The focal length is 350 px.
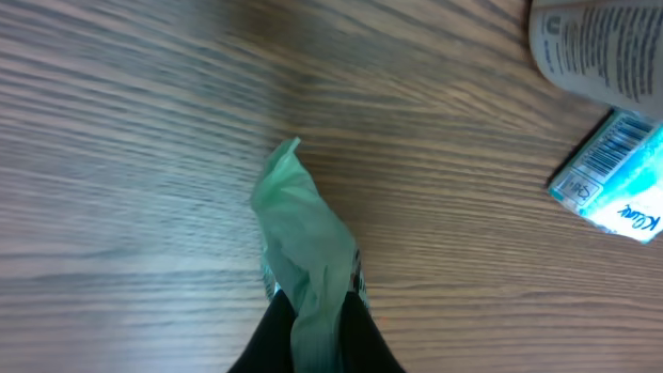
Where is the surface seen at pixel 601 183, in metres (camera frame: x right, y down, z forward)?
(0.114, -0.001, 0.146)

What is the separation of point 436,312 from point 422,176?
97 millimetres

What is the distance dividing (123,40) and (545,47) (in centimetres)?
14.1

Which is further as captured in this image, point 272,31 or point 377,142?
point 377,142

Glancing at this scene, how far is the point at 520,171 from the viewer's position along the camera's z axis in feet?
0.533

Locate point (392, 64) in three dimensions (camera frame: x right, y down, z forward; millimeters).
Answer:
(22, -44, 126)

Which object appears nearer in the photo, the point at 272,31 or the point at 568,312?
the point at 272,31

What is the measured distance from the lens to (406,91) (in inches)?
5.19

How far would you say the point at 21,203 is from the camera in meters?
0.127

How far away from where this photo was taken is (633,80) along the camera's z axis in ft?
0.310

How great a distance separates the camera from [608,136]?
0.149 metres

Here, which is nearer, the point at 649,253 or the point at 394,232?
the point at 394,232

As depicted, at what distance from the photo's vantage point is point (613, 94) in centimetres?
10.4

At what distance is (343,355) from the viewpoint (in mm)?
72

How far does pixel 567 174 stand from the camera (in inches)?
6.22

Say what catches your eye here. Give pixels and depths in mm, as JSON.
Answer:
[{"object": "blue packet", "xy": [620, 195], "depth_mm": 143}]

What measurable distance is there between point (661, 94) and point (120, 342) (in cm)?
23.3

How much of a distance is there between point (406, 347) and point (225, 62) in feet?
0.639
